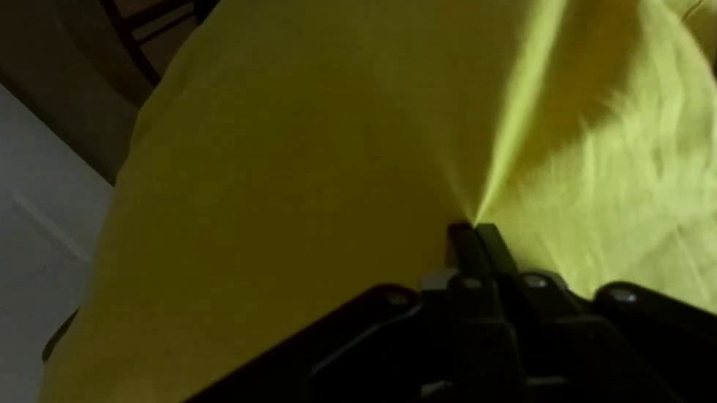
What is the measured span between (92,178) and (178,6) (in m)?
0.837

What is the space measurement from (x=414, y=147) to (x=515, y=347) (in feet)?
0.332

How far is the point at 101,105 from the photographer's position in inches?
52.67

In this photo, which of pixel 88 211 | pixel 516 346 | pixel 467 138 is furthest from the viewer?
pixel 88 211

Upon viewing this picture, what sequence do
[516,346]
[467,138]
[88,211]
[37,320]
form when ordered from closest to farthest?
[516,346]
[467,138]
[37,320]
[88,211]

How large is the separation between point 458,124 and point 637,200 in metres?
0.070

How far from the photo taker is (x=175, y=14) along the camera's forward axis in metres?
0.657

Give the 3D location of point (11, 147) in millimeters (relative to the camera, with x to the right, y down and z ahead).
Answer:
(-783, -122, 1247)

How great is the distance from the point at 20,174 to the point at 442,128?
4.235 ft

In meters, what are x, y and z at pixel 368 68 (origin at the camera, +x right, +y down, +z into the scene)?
(0.004, -0.050, 0.202)

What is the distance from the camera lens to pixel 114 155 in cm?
137.5

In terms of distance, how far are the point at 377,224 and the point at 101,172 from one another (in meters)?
1.385

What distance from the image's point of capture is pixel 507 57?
185 millimetres

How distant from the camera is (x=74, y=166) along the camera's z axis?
4.398 ft

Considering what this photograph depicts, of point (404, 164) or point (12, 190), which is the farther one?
point (12, 190)

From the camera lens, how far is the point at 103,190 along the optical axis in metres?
1.347

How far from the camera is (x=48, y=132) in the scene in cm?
135.5

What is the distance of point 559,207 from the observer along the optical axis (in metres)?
0.177

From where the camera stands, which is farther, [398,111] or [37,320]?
[37,320]

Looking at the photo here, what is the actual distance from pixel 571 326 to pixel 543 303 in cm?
1.7

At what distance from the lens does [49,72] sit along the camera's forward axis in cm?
133.7

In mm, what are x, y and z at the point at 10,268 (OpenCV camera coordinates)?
(-665, 128, 1062)

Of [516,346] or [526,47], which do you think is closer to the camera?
[516,346]
